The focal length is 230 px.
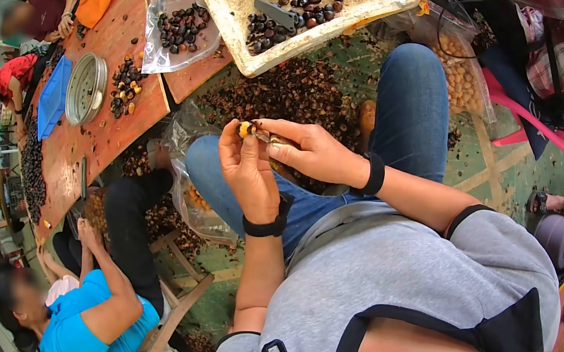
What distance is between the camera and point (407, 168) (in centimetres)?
37.6

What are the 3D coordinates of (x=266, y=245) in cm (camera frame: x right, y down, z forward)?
(-2.4, 10.4, 33.6)

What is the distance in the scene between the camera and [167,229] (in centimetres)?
97.4

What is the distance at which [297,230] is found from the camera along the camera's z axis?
0.46 meters

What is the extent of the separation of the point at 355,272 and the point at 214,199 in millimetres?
314

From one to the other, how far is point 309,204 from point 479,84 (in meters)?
0.57

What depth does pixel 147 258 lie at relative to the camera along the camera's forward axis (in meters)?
0.59

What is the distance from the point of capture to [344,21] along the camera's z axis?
36.9 cm

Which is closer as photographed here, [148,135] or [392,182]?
[392,182]

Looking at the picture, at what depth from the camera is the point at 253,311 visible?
330 mm

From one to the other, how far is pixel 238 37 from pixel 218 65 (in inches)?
3.37

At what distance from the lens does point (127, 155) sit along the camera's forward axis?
1011 mm

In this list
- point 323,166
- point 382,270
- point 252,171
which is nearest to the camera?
point 382,270

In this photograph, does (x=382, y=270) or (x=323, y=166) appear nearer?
(x=382, y=270)

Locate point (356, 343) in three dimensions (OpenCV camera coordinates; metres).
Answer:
(0.067, 0.161, 0.169)

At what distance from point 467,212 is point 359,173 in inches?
7.10

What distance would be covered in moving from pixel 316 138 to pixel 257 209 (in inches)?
4.79

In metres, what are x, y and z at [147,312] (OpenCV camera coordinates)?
(-0.436, 0.437, 0.553)

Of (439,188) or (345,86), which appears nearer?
(439,188)

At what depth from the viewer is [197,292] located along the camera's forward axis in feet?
2.69

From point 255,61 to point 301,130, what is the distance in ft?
0.74

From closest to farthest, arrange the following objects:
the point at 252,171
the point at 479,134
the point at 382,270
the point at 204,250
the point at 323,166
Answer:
1. the point at 382,270
2. the point at 323,166
3. the point at 252,171
4. the point at 479,134
5. the point at 204,250

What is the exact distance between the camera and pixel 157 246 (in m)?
0.84
